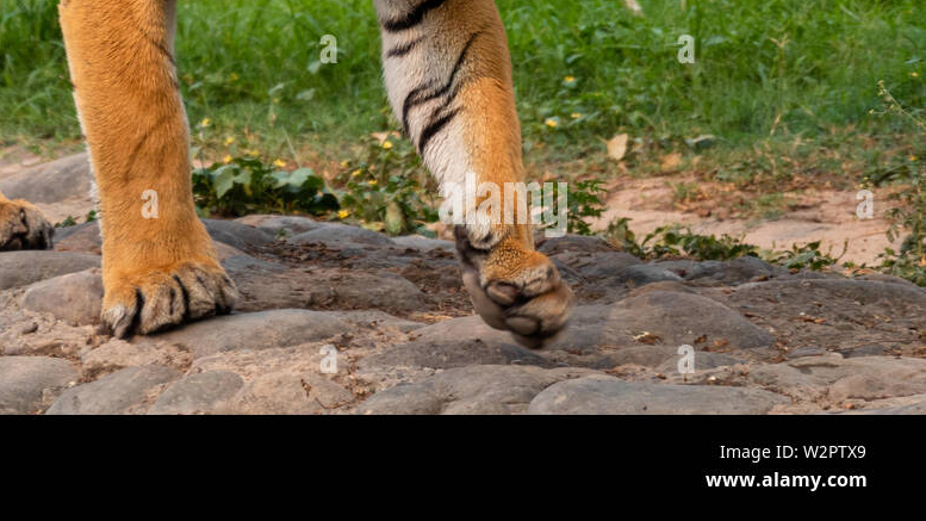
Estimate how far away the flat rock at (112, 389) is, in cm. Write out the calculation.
Opposite edges: (48, 414), (171, 369)
Real size ≈ 22.7 cm
Size in the image = √((171 - 48)² + (414 - 369)²) = 131 px
Focal length ≈ 3890 px
Depth = focal length · real size / size in the image = 3890 · 22.7 / 131 = 674.1 cm
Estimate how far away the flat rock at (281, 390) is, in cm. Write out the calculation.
Opposite edges: (232, 399), (353, 399)
Real size ≈ 20.4 cm
Size in the image = 353 - 232 = 121 px
Depth = focal length · real size / size in the image = 3890 · 20.4 / 121 = 655.8 cm
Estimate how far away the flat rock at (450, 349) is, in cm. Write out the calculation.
Opposite edges: (358, 367), (540, 356)
Real size ≈ 32.4 cm
Size in the image = √((540 - 358)² + (367 - 356)²) = 182 px
Depth = focal length · real size / size in the image = 3890 · 32.4 / 182 = 692.5 cm
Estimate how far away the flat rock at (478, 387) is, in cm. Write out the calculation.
Opposite edges: (355, 411), (602, 375)
Real size ≈ 41.6 cm
Size in the image = √((602 - 355)² + (411 - 375)²) = 250 px
Depth = focal length · real size / size in the image = 3890 · 41.6 / 250 = 647.3 cm
